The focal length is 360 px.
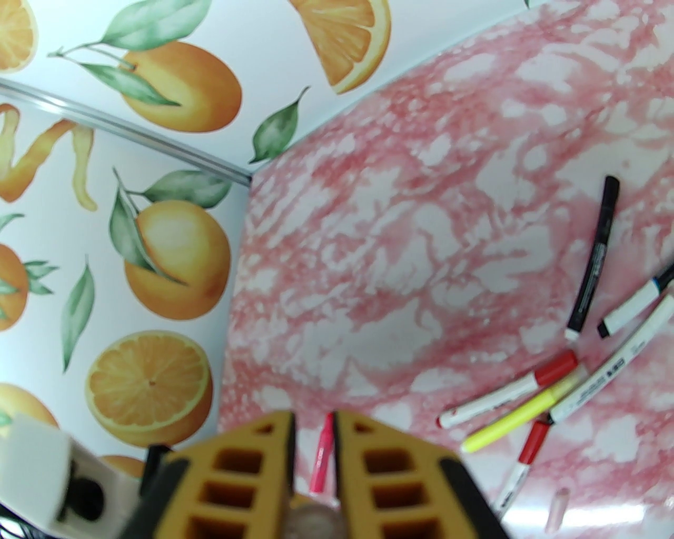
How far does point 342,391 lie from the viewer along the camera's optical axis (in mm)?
414

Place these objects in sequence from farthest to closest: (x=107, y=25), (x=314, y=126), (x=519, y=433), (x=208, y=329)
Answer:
(x=208, y=329) > (x=314, y=126) > (x=107, y=25) > (x=519, y=433)

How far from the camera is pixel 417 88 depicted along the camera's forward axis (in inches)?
17.81

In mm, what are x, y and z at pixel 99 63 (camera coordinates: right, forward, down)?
(-426, 500, -373)

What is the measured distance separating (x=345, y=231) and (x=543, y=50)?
1.231ft

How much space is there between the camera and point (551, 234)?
26.3cm

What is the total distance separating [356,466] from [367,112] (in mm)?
551

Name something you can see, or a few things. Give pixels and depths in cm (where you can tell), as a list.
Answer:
- small pale cylinder [557, 507]
- capped black pen [592, 263]: 21.2 cm
- black cap [666, 276]

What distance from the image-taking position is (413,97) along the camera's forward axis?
1.497ft

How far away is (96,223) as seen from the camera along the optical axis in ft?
2.119

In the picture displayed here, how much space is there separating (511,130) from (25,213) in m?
0.858

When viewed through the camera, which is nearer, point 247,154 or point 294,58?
point 294,58

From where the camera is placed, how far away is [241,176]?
878 mm

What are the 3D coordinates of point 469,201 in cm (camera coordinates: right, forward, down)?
(16.3, 34.5, -5.5)

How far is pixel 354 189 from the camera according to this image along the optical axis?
1.666ft

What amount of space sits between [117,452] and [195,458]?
0.756 meters

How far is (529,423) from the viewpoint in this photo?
0.227m

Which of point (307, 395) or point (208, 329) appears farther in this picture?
point (208, 329)
